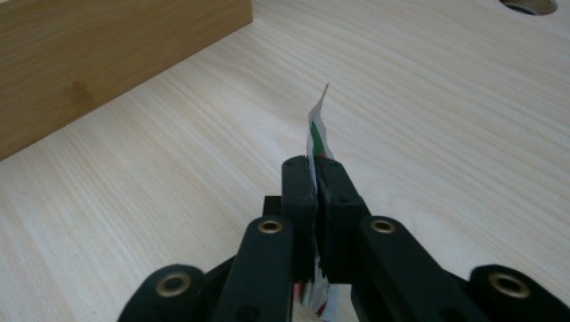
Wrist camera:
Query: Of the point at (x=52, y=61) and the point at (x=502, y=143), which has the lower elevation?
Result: point at (x=502, y=143)
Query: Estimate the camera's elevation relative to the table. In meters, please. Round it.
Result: 0.15
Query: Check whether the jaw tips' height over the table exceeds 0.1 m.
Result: no
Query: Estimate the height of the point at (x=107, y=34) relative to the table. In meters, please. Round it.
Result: 0.04
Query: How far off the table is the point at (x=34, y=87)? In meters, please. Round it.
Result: 0.03
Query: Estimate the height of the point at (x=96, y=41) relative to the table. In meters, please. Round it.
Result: 0.04
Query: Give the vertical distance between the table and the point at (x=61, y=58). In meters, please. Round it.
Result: 0.04
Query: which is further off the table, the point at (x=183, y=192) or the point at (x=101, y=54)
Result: point at (x=101, y=54)
